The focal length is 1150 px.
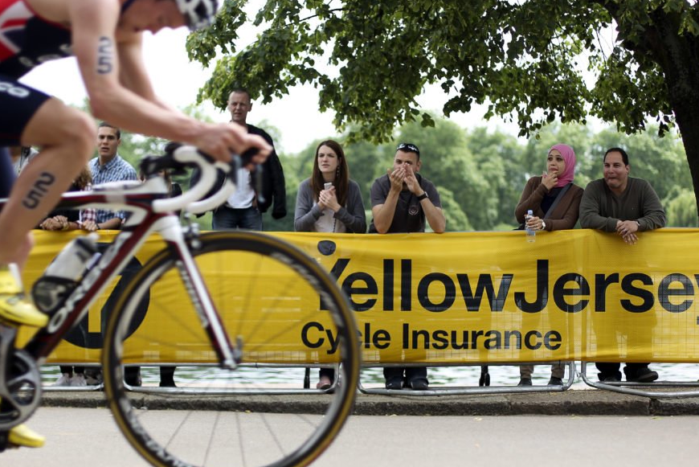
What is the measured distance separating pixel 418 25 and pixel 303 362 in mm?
8702

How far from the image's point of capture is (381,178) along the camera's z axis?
397 inches

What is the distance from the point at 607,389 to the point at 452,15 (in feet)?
21.6

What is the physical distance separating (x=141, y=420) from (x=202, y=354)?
36 centimetres

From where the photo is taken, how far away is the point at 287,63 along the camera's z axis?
698 inches

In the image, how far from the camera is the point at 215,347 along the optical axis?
4591 mm

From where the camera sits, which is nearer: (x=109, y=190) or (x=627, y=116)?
(x=109, y=190)

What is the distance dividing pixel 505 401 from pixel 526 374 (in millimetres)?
945

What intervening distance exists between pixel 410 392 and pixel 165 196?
4671 millimetres

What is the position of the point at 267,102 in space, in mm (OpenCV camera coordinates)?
(-1288, -2068, 18211)

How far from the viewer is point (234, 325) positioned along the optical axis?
4617 millimetres

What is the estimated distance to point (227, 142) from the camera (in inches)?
166

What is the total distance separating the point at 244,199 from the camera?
989cm

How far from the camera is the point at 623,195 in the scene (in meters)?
9.85

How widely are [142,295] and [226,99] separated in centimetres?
1418

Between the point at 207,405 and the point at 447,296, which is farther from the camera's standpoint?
the point at 447,296

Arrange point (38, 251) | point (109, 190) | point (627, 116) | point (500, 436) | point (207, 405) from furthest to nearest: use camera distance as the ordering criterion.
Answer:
point (627, 116)
point (38, 251)
point (500, 436)
point (207, 405)
point (109, 190)

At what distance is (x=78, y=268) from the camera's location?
451 centimetres

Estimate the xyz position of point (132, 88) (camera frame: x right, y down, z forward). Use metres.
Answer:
(-0.86, -0.57, 4.55)

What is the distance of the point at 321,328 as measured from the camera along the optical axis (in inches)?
238

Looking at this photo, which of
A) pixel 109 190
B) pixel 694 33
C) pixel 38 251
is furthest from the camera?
pixel 694 33

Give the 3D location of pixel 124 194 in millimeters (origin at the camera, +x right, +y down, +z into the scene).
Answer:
(-867, -149, 4460)

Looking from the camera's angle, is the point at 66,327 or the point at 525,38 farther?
the point at 525,38
